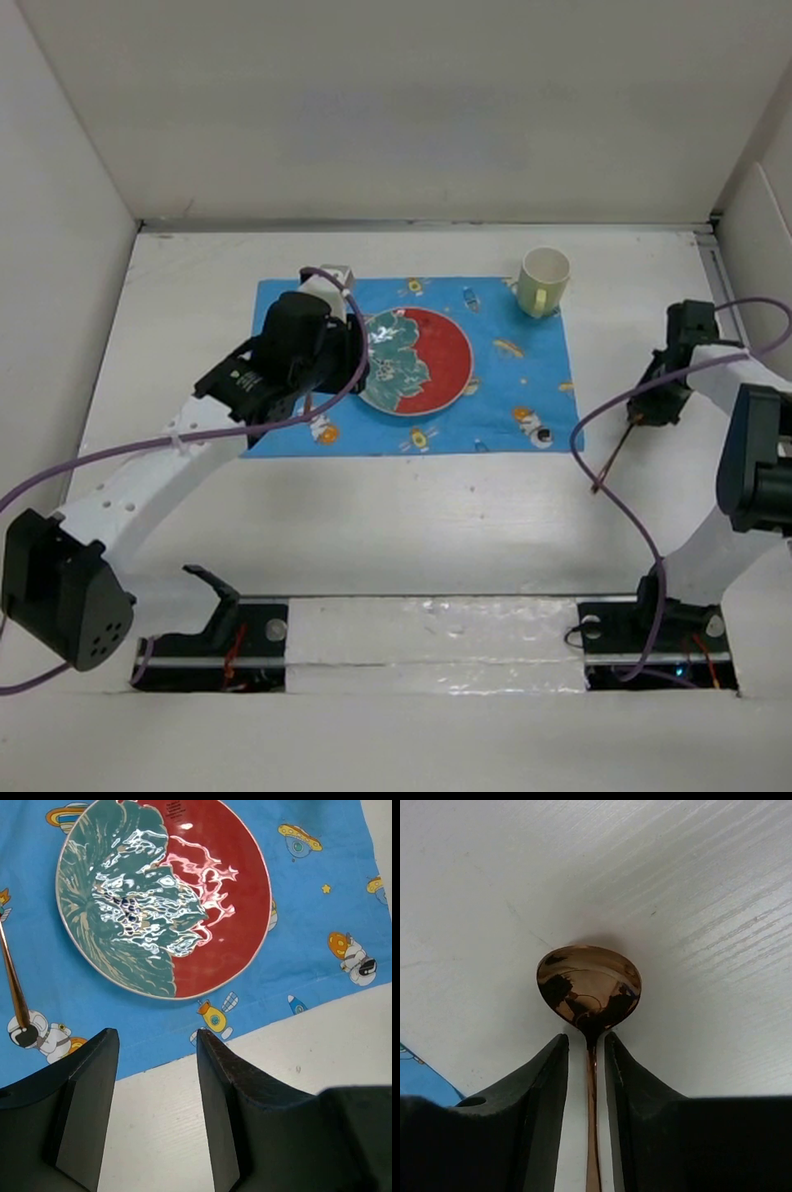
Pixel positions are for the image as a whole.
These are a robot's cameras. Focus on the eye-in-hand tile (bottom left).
1. 0.5 m forward along the gripper axis — would that still leave it short of the plate near column 163, row 894? Write 1 for yes and 0 for no.
0
